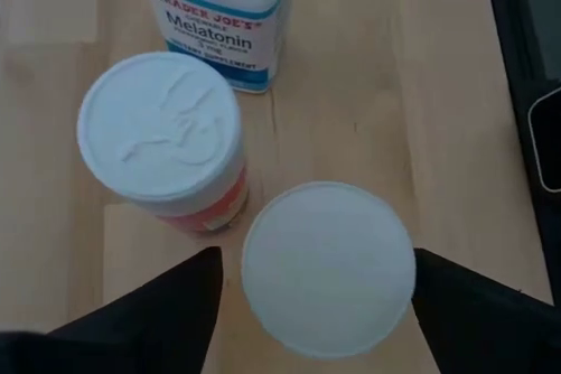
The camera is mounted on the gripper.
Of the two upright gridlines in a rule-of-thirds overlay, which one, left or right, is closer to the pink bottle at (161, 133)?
Left.

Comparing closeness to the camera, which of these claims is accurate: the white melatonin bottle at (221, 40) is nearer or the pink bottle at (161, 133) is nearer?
The pink bottle is nearer.

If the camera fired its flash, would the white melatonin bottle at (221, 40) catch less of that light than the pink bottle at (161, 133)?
Yes.

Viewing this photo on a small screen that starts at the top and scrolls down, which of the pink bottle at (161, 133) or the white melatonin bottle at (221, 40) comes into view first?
The white melatonin bottle.

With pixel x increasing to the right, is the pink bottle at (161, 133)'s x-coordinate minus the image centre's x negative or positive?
Negative.

